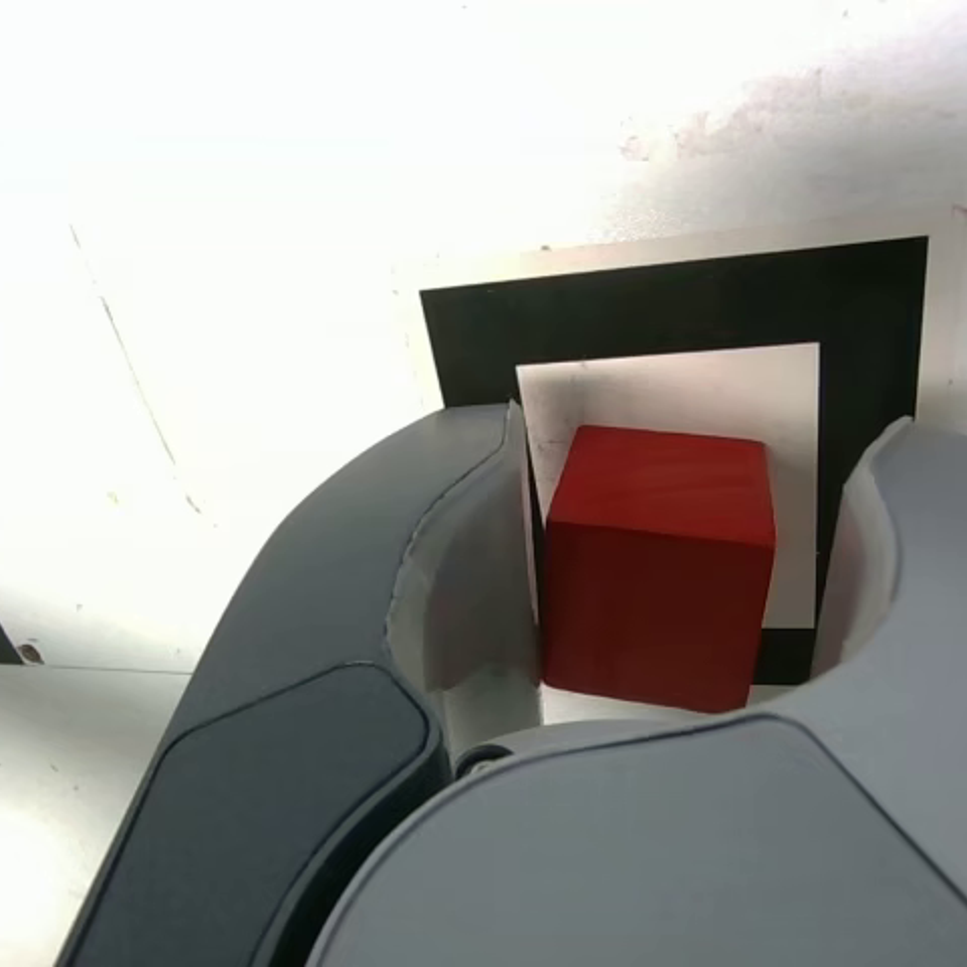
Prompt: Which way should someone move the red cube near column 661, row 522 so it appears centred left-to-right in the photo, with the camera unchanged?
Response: Left.

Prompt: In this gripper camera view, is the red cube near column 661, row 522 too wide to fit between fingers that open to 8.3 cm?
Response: No.

